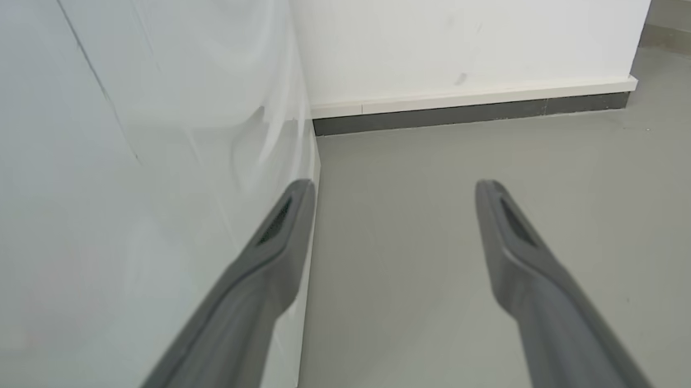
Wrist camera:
1. Guess how far point [416, 43] is from the lens. Use m. No need to be exact. Tell me briefly.
Around 0.78m.
2. Say the depth of point [18, 175]. Use m. No need to be exact. Tell me briefly.
Close to 0.21m.
3. How far would I have to move to get from point [616, 17] to point [18, 175] in a straight line? Use m. No need to be exact. Tell me briefly.
They're about 0.93m apart.
4. How far away does point [256, 21] sit from the point where this was shot? Use m. No need to be exact. Tell me briefly.
Roughly 0.44m.
5. Would you say point [163, 245] or point [111, 81] is farther from the camera? Tell me briefly.
Point [163, 245] is the more distant one.
